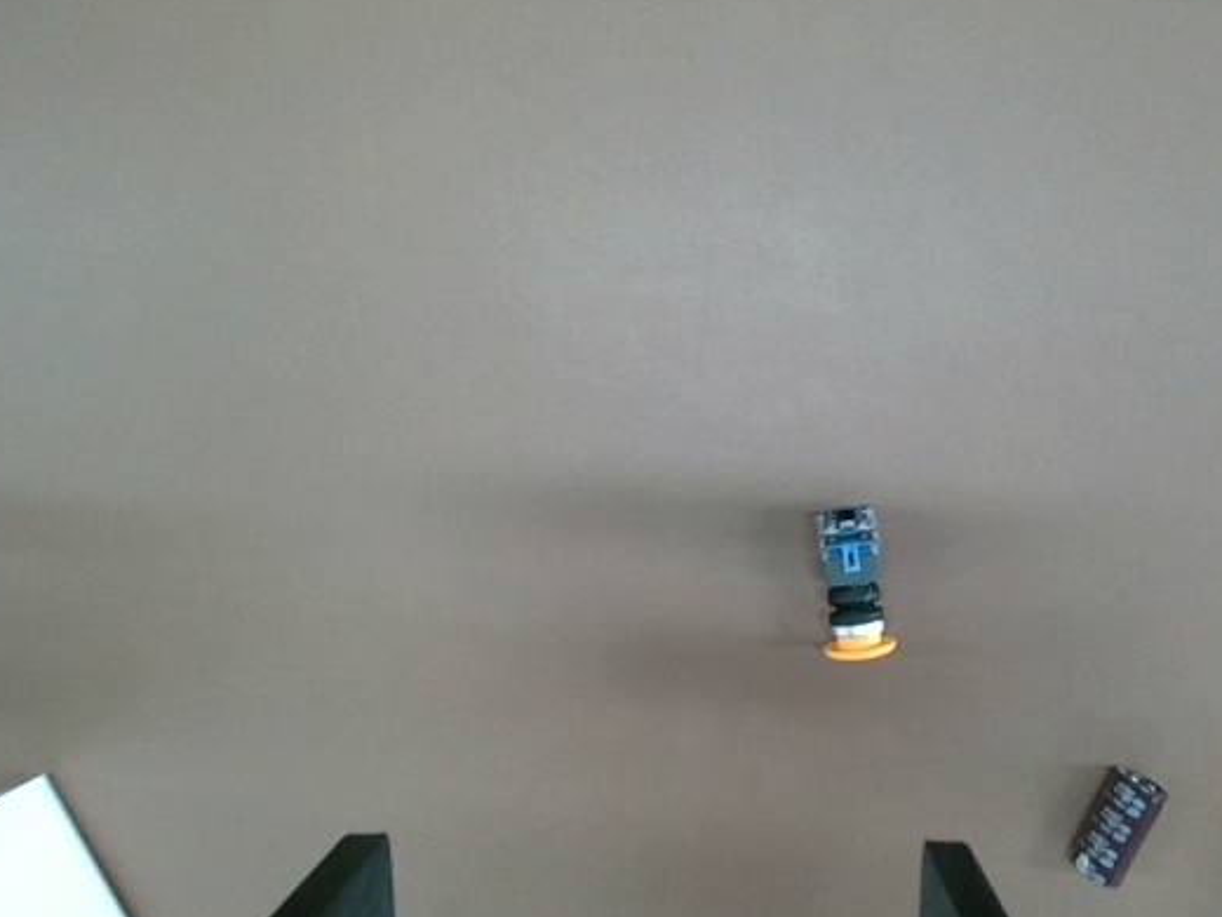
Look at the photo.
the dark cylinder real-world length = 0.07 meters
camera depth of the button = 0.48 meters
